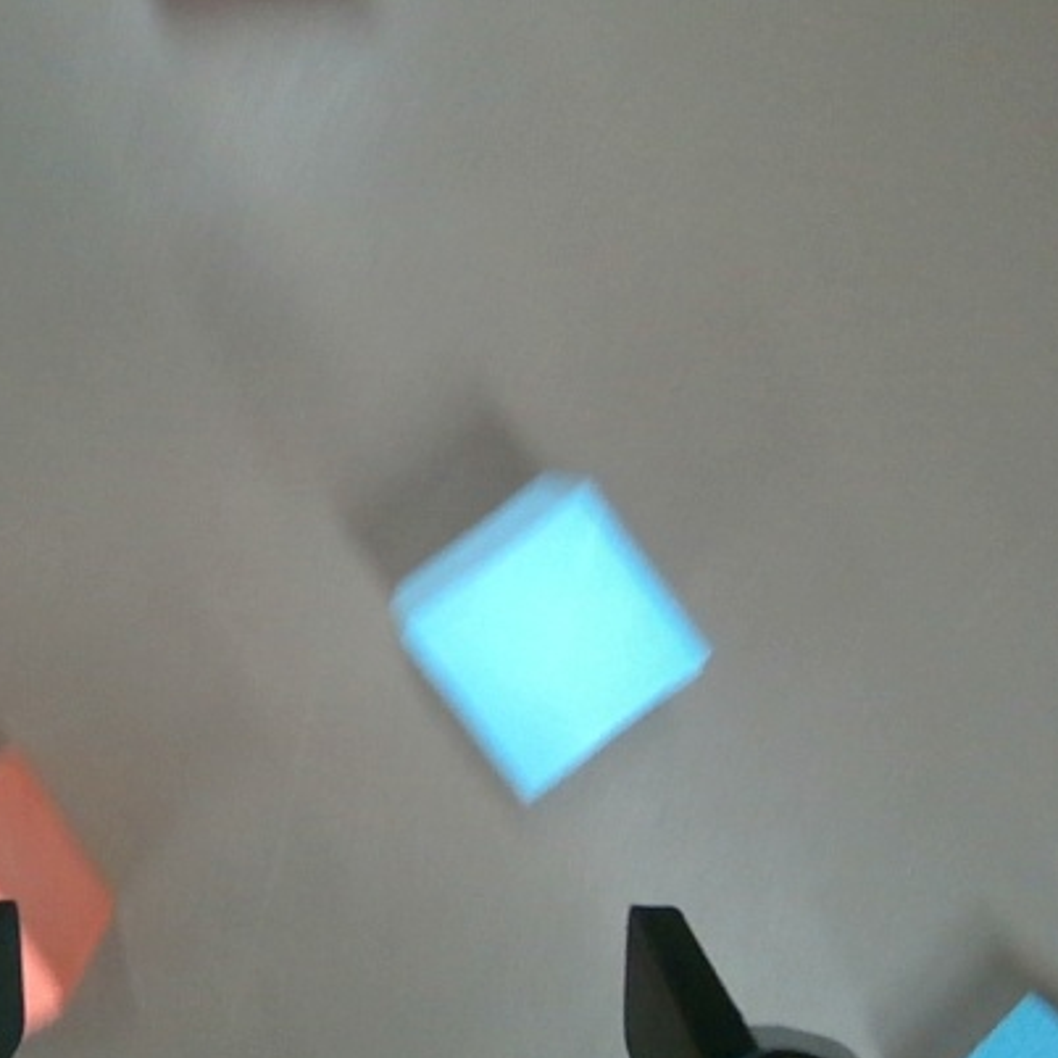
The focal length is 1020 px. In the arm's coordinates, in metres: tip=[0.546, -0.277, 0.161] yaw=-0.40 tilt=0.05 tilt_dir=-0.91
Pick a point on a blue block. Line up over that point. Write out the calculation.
Blue block: pixel (551, 630)
Spot straight below the gripper: (331, 710)
Offset right in the image ≈ 0.059 m
Offset up in the image ≈ 0.035 m
Image right, in the arm's axes = (cos(yaw), sin(yaw)) = (cos(-0.40), sin(-0.40)) = (0.921, -0.389)
Image up, in the arm's axes = (-sin(yaw), cos(yaw)) = (0.389, 0.921)
Move = offset right · image right + offset up · image up = 0.059 · (0.921, -0.389) + 0.035 · (0.389, 0.921) = (0.068, 0.009) m
Goal = tip + move = (0.546, -0.277) + (0.068, 0.009) = (0.614, -0.268) m
Length of the move = √(0.068² + 0.009²) = 0.069 m
Already lined up (within 0.02 m)? 0.069 ≥ 0.02, so no
